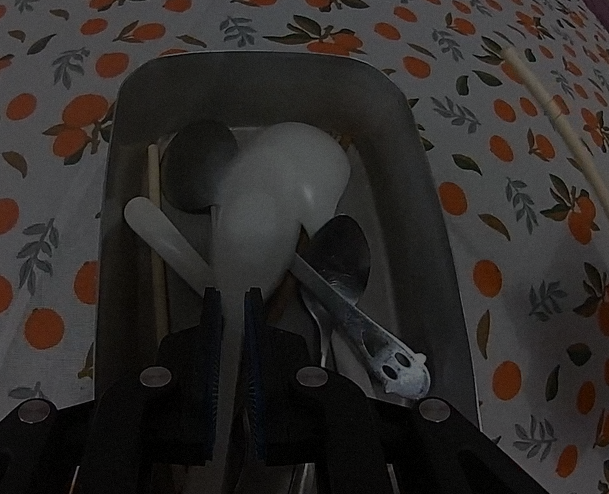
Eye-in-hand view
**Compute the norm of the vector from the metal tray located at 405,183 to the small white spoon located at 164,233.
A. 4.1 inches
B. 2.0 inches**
A

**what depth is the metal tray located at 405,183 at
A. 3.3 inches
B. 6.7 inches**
B

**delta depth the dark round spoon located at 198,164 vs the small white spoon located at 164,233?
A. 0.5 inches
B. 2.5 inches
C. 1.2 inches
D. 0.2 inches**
C

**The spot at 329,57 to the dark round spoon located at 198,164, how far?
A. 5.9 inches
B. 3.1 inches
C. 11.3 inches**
B

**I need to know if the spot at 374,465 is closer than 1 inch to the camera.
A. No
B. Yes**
A

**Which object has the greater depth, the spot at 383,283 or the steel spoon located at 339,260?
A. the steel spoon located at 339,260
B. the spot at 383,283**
B

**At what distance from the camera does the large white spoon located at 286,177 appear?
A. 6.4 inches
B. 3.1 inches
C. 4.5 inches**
A

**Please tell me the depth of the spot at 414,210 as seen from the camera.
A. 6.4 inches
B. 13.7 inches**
A

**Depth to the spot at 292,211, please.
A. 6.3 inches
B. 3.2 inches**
A

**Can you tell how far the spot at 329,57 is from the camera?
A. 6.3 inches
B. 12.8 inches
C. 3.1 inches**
A

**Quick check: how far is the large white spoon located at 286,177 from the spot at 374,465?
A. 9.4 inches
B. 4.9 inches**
B

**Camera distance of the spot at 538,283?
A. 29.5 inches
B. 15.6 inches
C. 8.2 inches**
C

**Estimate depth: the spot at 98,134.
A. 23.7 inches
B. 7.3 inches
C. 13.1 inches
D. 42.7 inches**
B

